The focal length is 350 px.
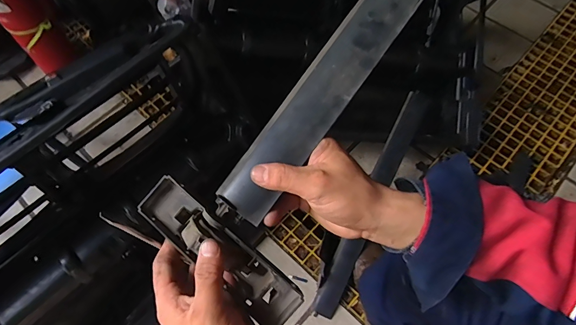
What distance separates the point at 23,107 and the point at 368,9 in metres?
0.596

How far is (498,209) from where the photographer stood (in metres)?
0.344

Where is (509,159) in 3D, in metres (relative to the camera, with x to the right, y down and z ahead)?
(0.656, -0.007, 1.100)

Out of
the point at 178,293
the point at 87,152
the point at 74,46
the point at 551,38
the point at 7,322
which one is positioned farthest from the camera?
the point at 551,38

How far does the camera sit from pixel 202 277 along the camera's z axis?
29.6 cm

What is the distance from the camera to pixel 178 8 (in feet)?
3.354

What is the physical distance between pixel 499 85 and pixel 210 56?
1.009 meters

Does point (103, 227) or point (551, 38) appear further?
point (551, 38)

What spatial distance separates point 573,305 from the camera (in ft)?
1.082

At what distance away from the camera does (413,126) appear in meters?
0.944

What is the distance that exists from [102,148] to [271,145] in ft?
2.922

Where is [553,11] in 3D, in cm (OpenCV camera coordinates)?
(99.8, -57.0, 141.2)

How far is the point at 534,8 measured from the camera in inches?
54.89

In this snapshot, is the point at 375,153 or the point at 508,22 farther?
the point at 508,22

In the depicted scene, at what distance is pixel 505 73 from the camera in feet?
4.087

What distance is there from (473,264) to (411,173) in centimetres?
77.9

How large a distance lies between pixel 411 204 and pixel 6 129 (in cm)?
62.0

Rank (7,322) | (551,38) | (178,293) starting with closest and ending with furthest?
(178,293) < (7,322) < (551,38)

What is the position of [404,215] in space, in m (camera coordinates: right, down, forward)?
(0.104, 0.049, 0.329)

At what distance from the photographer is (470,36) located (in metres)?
1.072

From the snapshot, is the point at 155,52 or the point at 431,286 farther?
the point at 155,52

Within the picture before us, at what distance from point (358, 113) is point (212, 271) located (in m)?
0.871

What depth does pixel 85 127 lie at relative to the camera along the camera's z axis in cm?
105.8
